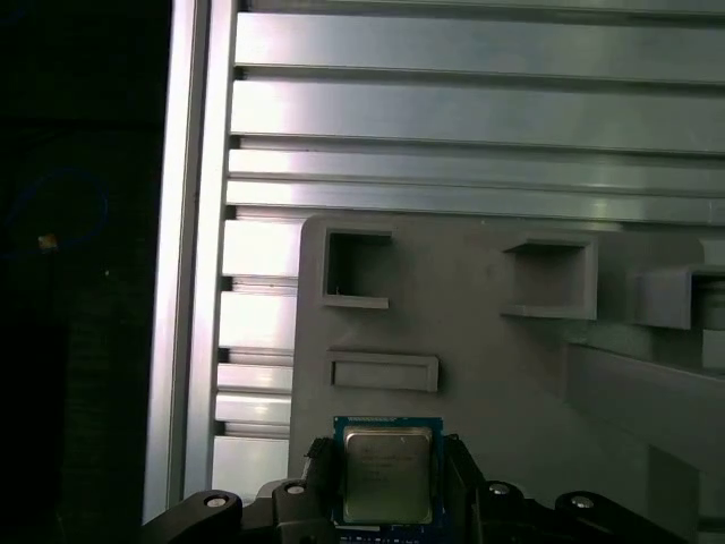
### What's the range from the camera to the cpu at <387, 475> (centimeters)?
14.4

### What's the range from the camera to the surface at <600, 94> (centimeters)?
25.0

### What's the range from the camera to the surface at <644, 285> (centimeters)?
22.8

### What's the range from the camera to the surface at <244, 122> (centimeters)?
25.2

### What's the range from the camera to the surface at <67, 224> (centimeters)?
112.8

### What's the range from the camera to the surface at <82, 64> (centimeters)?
113.9

